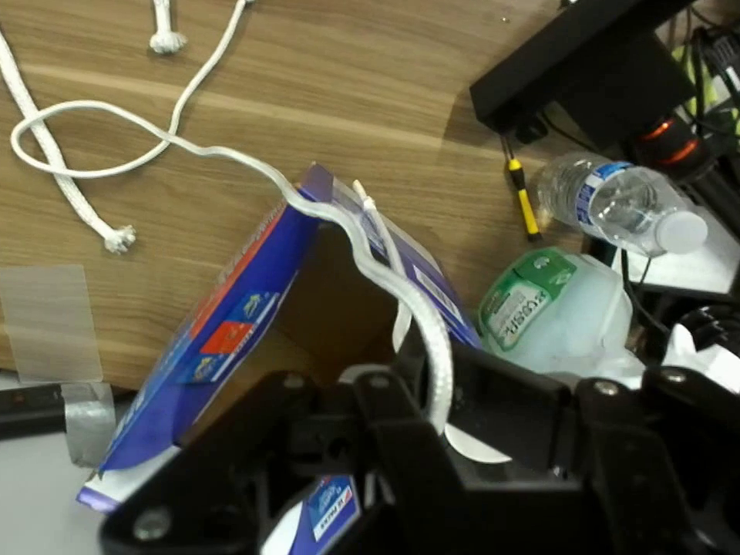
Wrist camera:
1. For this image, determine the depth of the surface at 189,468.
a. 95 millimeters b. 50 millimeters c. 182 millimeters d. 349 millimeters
a.
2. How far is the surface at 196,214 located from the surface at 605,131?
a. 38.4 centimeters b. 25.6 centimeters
a.
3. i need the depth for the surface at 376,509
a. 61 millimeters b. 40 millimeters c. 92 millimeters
c.
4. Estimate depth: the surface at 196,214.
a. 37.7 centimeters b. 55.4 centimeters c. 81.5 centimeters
b.
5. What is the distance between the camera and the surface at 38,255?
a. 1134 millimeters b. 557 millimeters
b.
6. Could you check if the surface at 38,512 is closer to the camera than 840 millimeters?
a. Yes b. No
a.
